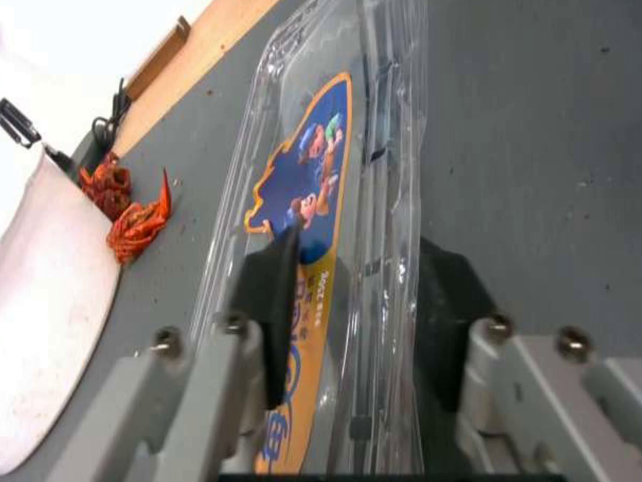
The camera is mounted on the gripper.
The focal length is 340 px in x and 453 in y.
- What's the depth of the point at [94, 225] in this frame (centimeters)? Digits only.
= 30.7
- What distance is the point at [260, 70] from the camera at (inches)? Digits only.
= 12.2
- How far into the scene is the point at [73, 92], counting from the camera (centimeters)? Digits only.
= 68.1
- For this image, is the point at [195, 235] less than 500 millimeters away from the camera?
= Yes
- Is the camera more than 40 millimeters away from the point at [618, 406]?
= Yes
